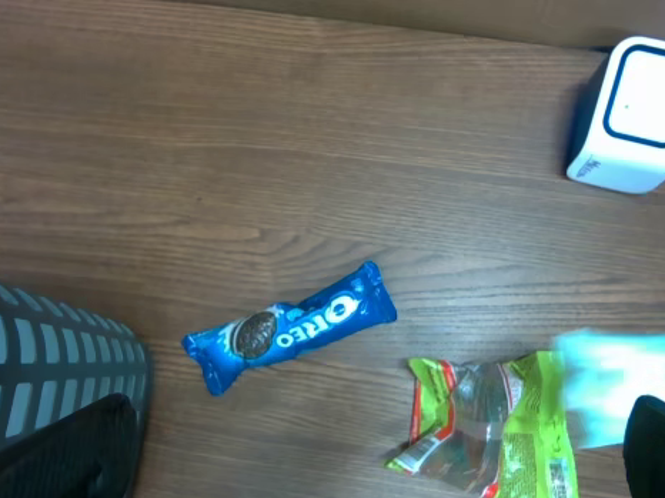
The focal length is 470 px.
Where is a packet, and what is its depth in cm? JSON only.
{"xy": [284, 330], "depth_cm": 42.4}
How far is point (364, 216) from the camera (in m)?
0.476
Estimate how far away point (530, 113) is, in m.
0.499
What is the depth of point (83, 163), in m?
0.485
